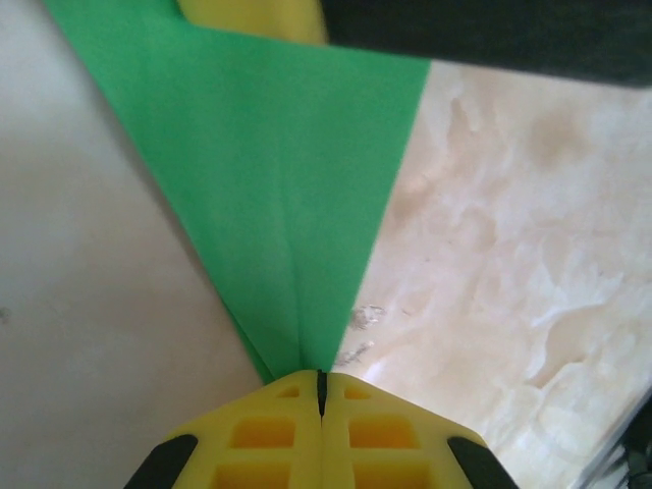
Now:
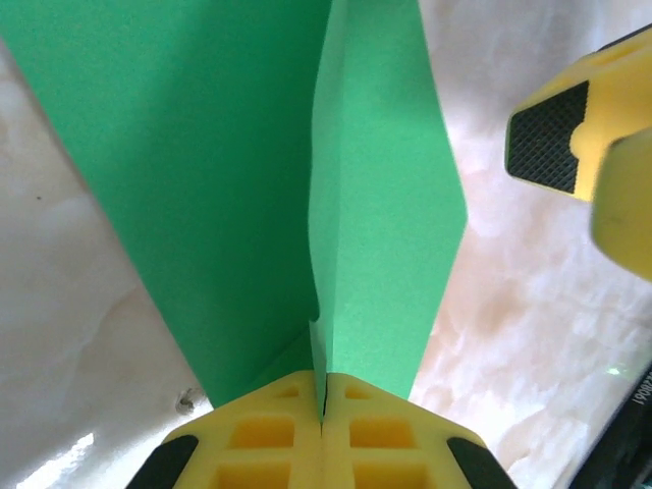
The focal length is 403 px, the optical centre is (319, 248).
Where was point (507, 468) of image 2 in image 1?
[558, 368]
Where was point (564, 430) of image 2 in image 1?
[627, 344]
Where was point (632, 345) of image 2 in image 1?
out of view
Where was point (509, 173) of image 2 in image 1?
moved
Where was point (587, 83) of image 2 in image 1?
moved
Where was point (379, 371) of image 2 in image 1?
[403, 154]
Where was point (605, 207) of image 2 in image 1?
moved
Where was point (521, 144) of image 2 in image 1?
moved
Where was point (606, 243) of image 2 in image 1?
moved
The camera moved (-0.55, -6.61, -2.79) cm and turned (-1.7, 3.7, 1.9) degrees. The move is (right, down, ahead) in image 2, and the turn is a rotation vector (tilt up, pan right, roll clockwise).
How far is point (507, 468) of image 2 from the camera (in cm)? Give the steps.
Same point in image 1: (558, 368)
Lens distortion: small
With the camera's turn undone = (558, 368) rotated by (1.7, -3.7, -1.9) degrees = (526, 344)
Parallax in y = 344 - 468 = -124 px
Pixels from centre = 344 - 248 = 96 px
Depth = (focal length * move down - pixels from centre * move ahead) / parallax = (403 * (-6.61) - 96 * (-2.79)) / (-124) = (-2663.83 - (-267.84)) / (-124) = -2395.99 / (-124) = 19.3 cm
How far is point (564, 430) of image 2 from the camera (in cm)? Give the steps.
Same point in image 1: (627, 344)
Lens distortion: small
With the camera's turn undone = (627, 344) rotated by (1.7, -3.7, -1.9) degrees = (589, 318)
Parallax in y = 318 - 430 = -112 px
Pixels from centre = 318 - 248 = 70 px
Depth = (focal length * move down - pixels from centre * move ahead) / parallax = (403 * (-6.61) - 70 * (-2.79)) / (-112) = (-2663.83 - (-195.3)) / (-112) = -2468.53 / (-112) = 22.0 cm
